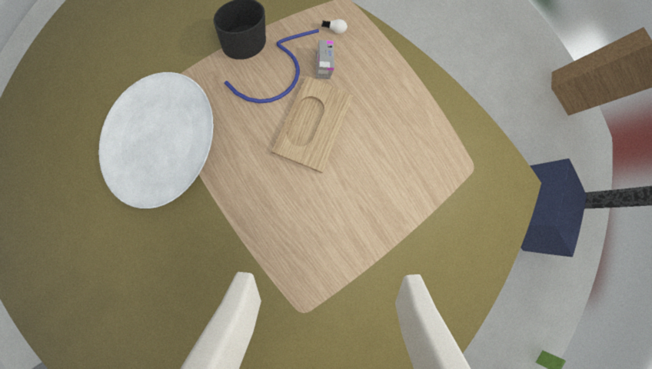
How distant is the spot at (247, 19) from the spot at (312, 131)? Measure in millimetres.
227 mm

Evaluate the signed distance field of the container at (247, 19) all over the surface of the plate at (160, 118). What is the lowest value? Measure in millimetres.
70 mm

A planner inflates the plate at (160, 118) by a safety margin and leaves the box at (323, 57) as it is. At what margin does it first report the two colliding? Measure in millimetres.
164 mm

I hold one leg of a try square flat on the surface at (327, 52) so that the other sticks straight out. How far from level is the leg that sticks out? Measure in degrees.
90 degrees

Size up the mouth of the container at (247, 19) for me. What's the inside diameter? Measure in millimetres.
71 mm

